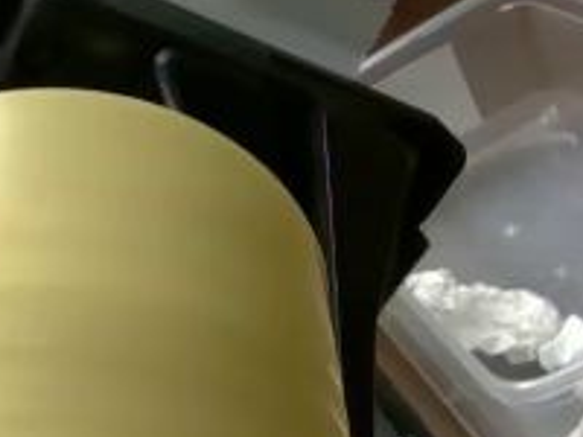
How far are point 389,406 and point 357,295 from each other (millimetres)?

387 mm.

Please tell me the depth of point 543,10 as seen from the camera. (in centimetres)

62.9 cm.

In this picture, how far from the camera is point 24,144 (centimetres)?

9.1 cm.

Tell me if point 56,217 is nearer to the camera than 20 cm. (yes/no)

Yes.

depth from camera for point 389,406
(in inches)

20.5 in.

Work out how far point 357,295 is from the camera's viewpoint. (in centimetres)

14.5 cm.

